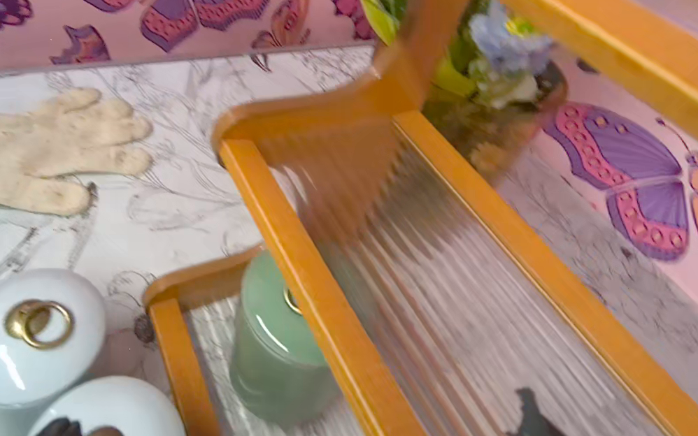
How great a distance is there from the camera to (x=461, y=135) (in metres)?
0.393

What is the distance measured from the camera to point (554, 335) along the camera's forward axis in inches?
9.70

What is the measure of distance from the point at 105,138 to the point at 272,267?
0.901ft

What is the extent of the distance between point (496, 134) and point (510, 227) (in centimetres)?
13.3

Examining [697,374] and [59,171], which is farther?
[697,374]

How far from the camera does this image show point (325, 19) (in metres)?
0.746

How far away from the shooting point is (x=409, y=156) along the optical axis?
30.8 cm

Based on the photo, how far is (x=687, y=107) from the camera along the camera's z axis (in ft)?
0.361

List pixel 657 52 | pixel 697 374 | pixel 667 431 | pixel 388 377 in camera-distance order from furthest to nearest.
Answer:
pixel 697 374 → pixel 667 431 → pixel 388 377 → pixel 657 52

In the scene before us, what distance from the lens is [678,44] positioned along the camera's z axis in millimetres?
119

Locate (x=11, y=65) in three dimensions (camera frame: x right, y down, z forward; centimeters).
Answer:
(-42.5, -17.9, 53.4)

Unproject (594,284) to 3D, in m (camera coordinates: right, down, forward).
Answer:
(0.243, 0.059, 0.517)

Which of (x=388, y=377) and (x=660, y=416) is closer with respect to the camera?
(x=388, y=377)

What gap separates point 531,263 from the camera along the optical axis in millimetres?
267

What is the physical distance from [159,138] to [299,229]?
299mm

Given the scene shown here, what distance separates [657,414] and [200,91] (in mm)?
490

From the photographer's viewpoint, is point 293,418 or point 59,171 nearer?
point 293,418

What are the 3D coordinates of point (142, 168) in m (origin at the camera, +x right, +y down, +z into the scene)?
(-0.201, -0.045, 0.433)

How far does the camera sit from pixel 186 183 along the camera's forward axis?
443mm

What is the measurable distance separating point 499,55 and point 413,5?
66mm

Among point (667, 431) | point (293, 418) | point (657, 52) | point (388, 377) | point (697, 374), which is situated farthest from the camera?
point (697, 374)

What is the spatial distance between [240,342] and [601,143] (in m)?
0.523

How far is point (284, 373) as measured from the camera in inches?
10.25
